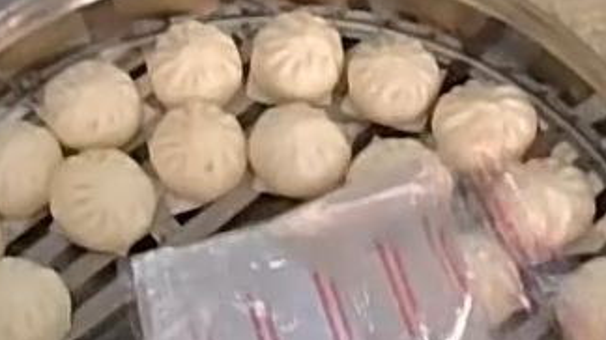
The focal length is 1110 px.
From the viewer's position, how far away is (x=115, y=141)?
2.579 ft

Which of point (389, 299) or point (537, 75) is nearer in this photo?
point (389, 299)

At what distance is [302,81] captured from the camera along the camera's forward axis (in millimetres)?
809

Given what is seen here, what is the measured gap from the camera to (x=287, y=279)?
751mm

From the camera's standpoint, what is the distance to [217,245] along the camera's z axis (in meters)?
0.76

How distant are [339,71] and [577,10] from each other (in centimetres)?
137.5

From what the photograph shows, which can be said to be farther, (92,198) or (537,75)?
(537,75)

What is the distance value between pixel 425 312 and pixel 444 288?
20mm

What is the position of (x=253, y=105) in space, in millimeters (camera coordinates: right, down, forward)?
(-37, -48, 832)

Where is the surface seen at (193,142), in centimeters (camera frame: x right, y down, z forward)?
(-7.6, -1.9, 76.9)

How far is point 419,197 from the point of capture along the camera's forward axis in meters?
0.73

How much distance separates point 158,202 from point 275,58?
13.5 centimetres

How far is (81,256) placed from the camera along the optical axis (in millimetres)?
786

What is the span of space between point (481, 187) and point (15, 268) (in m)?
0.31

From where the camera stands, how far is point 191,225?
31.32 inches

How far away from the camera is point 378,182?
77.0 cm

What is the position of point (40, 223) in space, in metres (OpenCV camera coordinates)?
(-0.184, 0.037, 0.783)

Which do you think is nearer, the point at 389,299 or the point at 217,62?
the point at 389,299

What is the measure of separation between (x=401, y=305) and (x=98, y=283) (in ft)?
0.69

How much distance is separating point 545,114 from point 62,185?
0.36 metres

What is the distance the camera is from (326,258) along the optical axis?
0.76 meters
